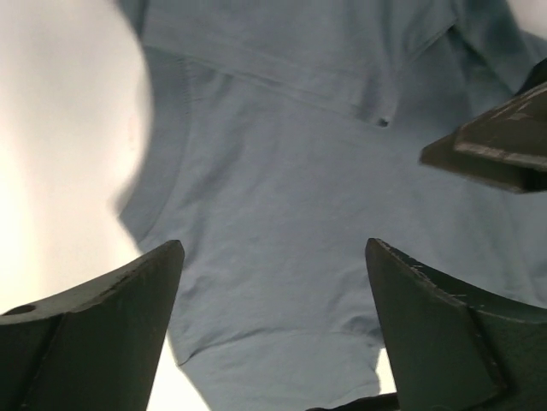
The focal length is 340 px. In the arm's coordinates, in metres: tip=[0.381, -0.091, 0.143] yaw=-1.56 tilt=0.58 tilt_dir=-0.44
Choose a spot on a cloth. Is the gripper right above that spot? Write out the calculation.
Cloth: pixel (291, 163)
Where the gripper would land: (229, 174)
Offset right in the picture ~ 0.051 m
Offset up in the picture ~ 0.005 m
Picture right, in the arm's axes = (cos(yaw), sin(yaw)) = (cos(-1.56), sin(-1.56)) = (0.011, -1.000)
Picture up, in the arm's axes = (-sin(yaw), cos(yaw)) = (1.000, 0.011)
Move = offset right * picture right + offset up * picture up = 0.051 * (0.011, -1.000) + 0.005 * (1.000, 0.011) = (0.006, -0.051) m
Target = tip + move = (0.381, -0.091) + (0.006, -0.051) = (0.387, -0.142) m
Length of the move = sqrt(0.006**2 + (-0.051)**2) = 0.051 m
Lined up (within 0.02 m)? 0.051 >= 0.02, so no
